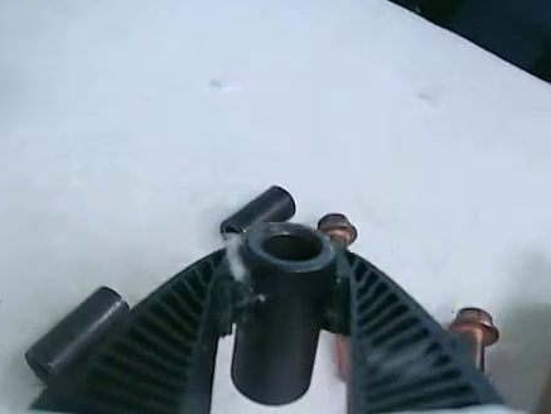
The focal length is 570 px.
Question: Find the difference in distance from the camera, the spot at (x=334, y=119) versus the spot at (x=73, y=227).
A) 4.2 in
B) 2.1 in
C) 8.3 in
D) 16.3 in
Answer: A

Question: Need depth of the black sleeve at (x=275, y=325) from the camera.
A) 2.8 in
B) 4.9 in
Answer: B

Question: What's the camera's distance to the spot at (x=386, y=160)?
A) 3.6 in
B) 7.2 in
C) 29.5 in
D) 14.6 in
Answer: D

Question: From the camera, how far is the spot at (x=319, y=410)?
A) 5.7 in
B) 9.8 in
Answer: B

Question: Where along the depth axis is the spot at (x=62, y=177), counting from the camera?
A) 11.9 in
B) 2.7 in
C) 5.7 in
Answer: A

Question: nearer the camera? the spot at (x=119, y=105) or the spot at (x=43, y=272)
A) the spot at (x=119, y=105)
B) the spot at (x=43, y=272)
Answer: B

